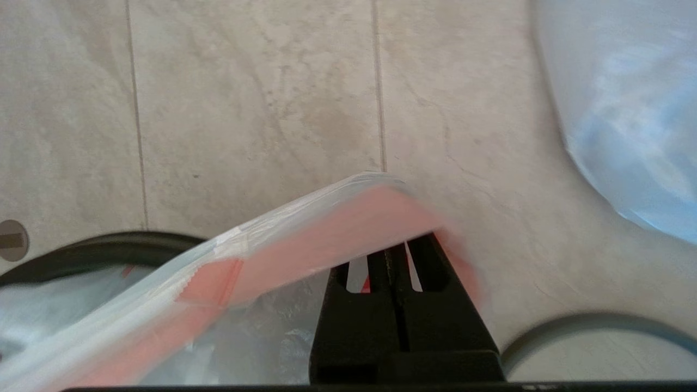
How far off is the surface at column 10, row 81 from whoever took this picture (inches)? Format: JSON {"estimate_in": 18.4}
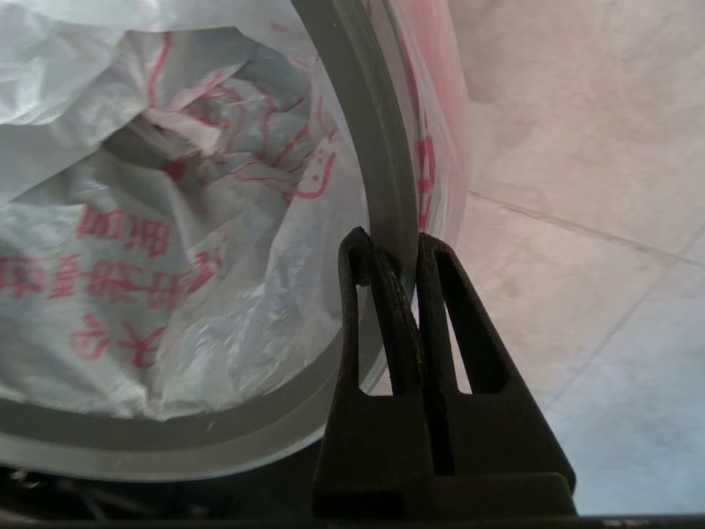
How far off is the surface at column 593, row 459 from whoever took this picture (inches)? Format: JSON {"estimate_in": 23.8}
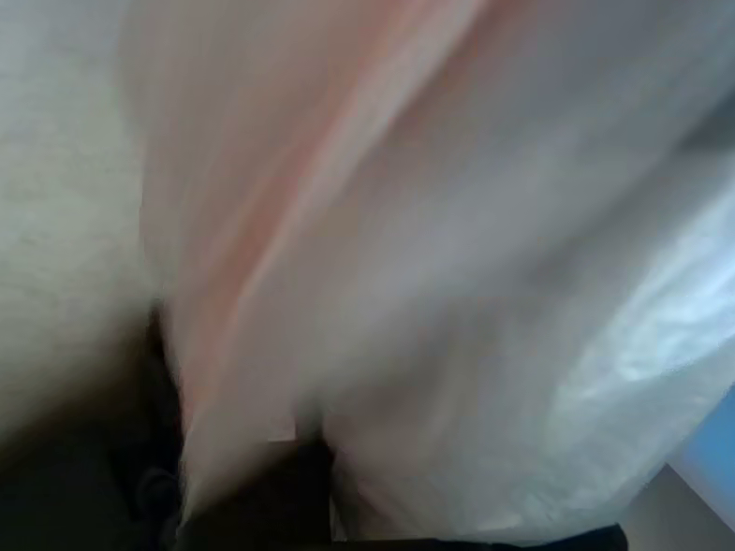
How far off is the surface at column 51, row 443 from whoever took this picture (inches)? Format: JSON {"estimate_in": 17.9}
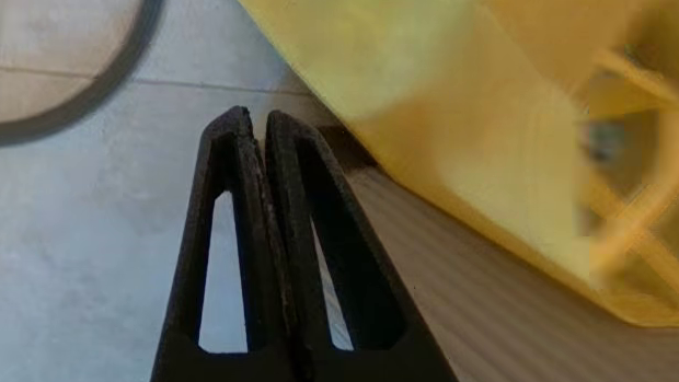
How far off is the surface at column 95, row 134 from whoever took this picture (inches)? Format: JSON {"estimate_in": 20.7}
